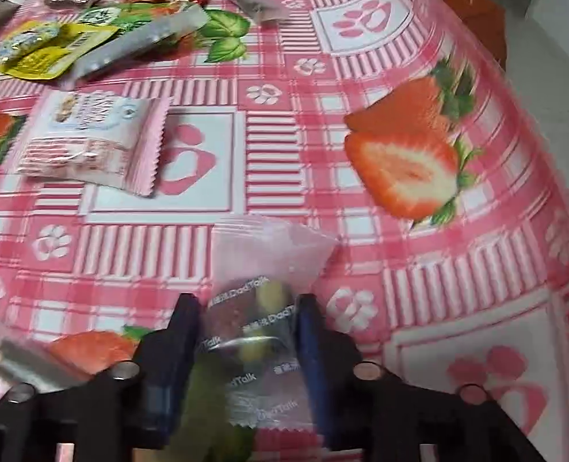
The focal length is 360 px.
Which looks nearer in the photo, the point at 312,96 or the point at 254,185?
the point at 254,185

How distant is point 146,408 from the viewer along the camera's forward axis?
6.6cm

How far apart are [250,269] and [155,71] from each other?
0.425 ft

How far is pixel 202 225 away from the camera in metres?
0.130

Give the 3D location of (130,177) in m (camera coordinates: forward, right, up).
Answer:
(0.131, -0.061, 0.021)

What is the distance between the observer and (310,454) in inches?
3.70

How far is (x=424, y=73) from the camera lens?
143mm

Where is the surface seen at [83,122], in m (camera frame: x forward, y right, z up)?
(0.141, -0.094, 0.050)

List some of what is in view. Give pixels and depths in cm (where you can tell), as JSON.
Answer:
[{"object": "pink-and-white packet", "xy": [93, 142], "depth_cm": 13.7}, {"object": "silver-wrapped bar", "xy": [36, 363], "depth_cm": 9.1}, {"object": "clear snack pouch", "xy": [266, 268]}]

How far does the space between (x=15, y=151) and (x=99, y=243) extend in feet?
0.254

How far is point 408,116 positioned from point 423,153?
0.021 metres

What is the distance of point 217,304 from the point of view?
11.1cm

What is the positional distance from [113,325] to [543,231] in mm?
140

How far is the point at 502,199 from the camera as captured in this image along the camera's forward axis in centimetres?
10.3

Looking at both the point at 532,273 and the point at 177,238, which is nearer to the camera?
the point at 532,273

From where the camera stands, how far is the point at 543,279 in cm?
8.4

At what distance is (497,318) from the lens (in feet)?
0.318

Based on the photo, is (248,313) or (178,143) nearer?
(248,313)
